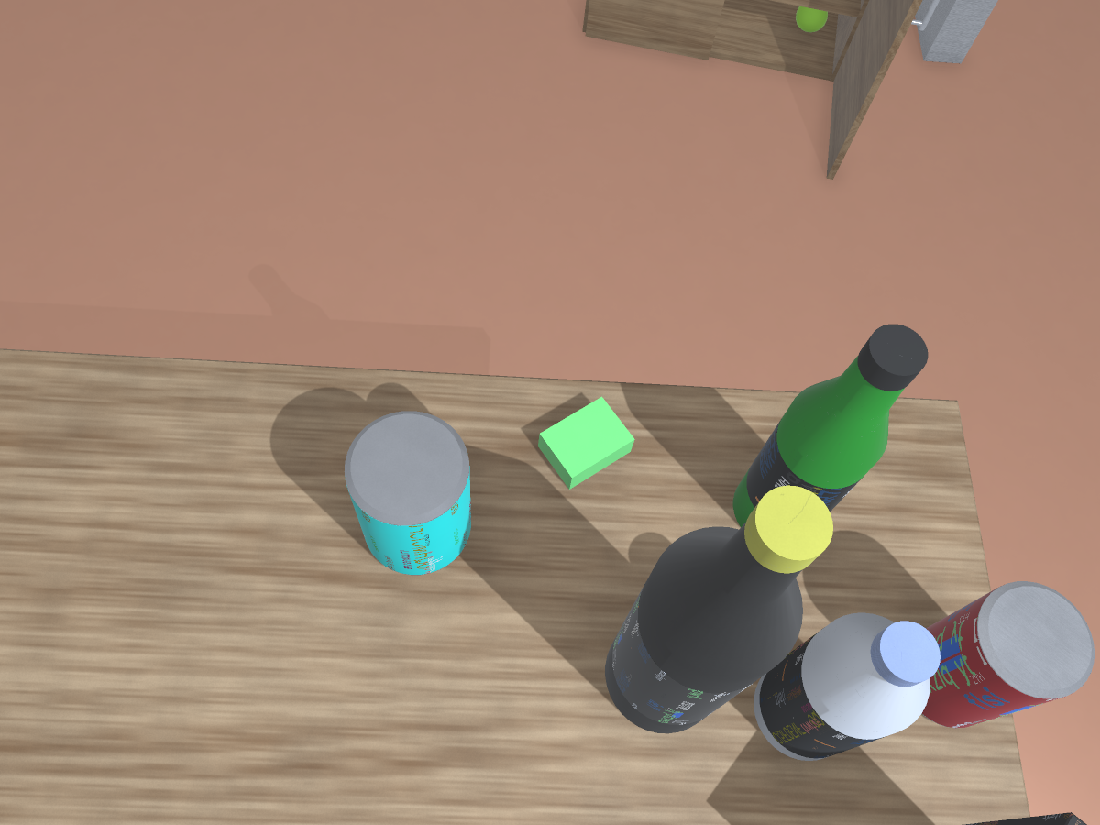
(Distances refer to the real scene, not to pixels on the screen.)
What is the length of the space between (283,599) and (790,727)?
33.4 cm

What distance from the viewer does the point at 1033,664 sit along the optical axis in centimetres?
53.2

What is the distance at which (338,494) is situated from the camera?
26.70 inches

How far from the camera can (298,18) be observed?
2.153 metres

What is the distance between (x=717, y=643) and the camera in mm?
439

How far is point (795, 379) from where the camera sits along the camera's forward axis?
1.831 metres

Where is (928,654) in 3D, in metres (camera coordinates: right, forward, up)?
(0.186, 0.475, -0.119)

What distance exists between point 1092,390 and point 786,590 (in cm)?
172.1

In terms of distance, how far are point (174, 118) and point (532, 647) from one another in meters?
1.747

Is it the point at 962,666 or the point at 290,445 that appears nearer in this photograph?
the point at 962,666

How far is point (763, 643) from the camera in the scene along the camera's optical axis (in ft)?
1.440

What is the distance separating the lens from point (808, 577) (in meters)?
0.673

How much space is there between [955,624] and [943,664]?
2.7 centimetres

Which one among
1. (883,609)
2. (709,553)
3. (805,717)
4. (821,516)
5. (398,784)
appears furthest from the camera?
(883,609)

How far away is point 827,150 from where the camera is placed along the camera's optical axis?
2.082 meters

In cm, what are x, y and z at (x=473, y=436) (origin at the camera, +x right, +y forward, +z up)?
(-5.6, 70.4, -1.8)

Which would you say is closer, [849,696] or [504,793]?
[849,696]
